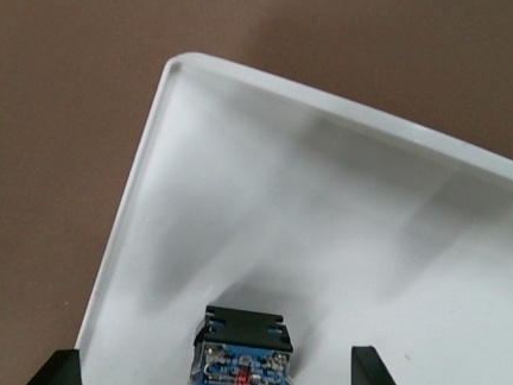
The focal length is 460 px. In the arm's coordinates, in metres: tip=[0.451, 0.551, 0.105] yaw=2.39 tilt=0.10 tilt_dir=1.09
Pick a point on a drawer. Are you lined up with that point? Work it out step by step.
Drawer: pixel (362, 210)
Spot straight below the gripper: (220, 261)
Offset right in the picture ~ 0.078 m
Offset up in the picture ~ 0.026 m
Picture right, in the arm's axes = (cos(yaw), sin(yaw)) = (cos(2.39), sin(2.39)) = (-0.731, 0.683)
Picture up, in the arm's axes = (-sin(yaw), cos(yaw)) = (-0.683, -0.731)
Move = offset right * picture right + offset up * picture up = 0.078 * (-0.731, 0.683) + 0.026 * (-0.683, -0.731) = (-0.075, 0.034) m
Goal = tip + move = (0.451, 0.551) + (-0.075, 0.034) = (0.376, 0.585) m
Length of the move = sqrt((-0.075)**2 + 0.034**2) = 0.082 m
Lined up (within 0.02 m)? 0.082 >= 0.02, so no
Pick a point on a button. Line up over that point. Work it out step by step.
Button: pixel (241, 374)
Spot straight below the gripper: (220, 261)
Offset right in the picture ~ 0.010 m
Offset up in the picture ~ -0.032 m
Picture right, in the arm's axes = (cos(yaw), sin(yaw)) = (cos(2.39), sin(2.39)) = (-0.731, 0.683)
Picture up, in the arm's axes = (-sin(yaw), cos(yaw)) = (-0.683, -0.731)
Move = offset right * picture right + offset up * picture up = 0.010 * (-0.731, 0.683) + (-0.032) * (-0.683, -0.731) = (0.015, 0.030) m
Goal = tip + move = (0.451, 0.551) + (0.015, 0.030) = (0.466, 0.581) m
Length of the move = sqrt(0.015**2 + 0.030**2) = 0.034 m
Lined up before moving (within 0.02 m)? 0.034 >= 0.02, so no
